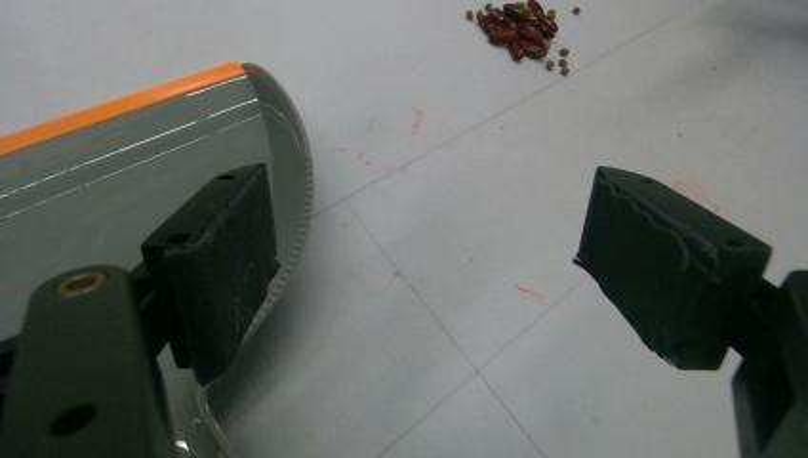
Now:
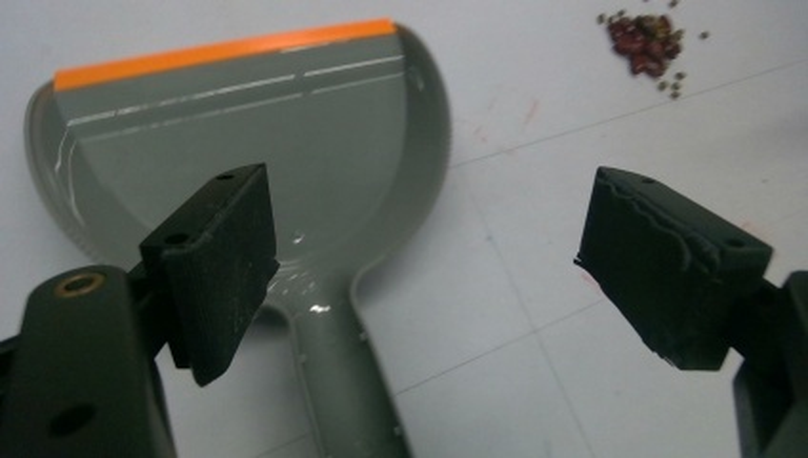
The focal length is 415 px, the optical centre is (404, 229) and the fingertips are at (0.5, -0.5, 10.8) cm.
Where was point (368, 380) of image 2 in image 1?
out of view
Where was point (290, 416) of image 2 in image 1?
out of view
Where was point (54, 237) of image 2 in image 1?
out of view
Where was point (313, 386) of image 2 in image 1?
out of view
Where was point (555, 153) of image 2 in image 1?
[453, 159]
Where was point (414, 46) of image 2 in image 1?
[265, 85]
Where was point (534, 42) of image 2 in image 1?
[404, 52]
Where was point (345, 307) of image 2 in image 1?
[201, 426]
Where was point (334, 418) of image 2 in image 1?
out of view
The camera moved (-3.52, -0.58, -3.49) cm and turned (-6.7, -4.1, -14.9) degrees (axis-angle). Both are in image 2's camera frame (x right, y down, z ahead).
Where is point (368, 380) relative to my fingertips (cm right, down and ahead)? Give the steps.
Same point in image 1: out of view, so can't triangulate
Depth by eye ~ 14.6 cm
Right of the camera = (x - centre x) * depth / focal length = (368 - 404) * 14.6 / 415 = -1.3 cm
Down from the camera = (y - centre y) * depth / focal length = (380 - 229) * 14.6 / 415 = 5.3 cm
From the fingertips = (right, down, depth) - fingertips = (-1.3, 5.3, 14.6) - (0.5, -0.5, 10.8) = (-1.8, 5.8, 3.8) cm
Would closing now pinch that exact spot? no
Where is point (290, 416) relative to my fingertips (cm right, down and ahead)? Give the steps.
Same point in image 1: out of view, so can't triangulate
Depth by eye ~ 16.7 cm
Right of the camera = (x - centre x) * depth / focal length = (290 - 404) * 16.7 / 415 = -4.6 cm
Down from the camera = (y - centre y) * depth / focal length = (416 - 229) * 16.7 / 415 = 7.5 cm
From the fingertips = (right, down, depth) - fingertips = (-4.6, 7.5, 16.7) - (0.5, -0.5, 10.8) = (-5.1, 8.0, 5.9) cm
Would closing now pinch that exact spot? no
